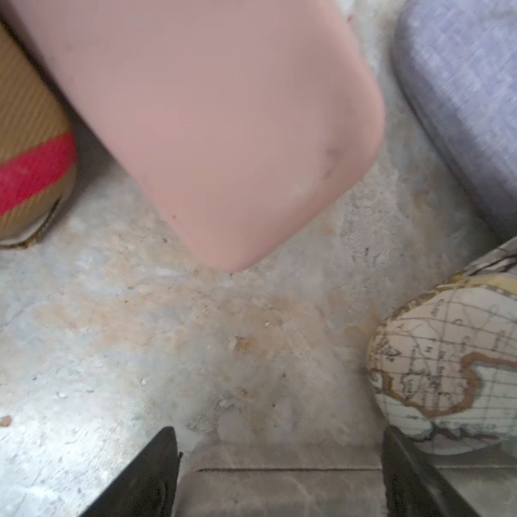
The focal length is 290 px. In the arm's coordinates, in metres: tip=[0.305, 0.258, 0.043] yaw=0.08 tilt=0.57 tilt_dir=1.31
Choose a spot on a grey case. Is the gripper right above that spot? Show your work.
Grey case: pixel (278, 488)
Spot straight below the gripper: (263, 406)
Error right in the image ~ 0.000 m
Error up in the image ~ -0.013 m
Image right, in the arm's axes = (cos(yaw), sin(yaw)) = (cos(0.08), sin(0.08)) = (0.997, 0.080)
Image up, in the arm's axes = (-sin(yaw), cos(yaw)) = (-0.080, 0.997)
Move = error right * image right + error up * image up = 0.000 * (0.997, 0.080) + (-0.013) * (-0.080, 0.997) = (0.001, -0.013) m
Goal = tip + move = (0.305, 0.258) + (0.001, -0.013) = (0.306, 0.245) m
Distance to move = sqrt(0.001**2 + (-0.013)**2) = 0.013 m
Lined up (within 0.02 m)? 0.013 < 0.02, so yes
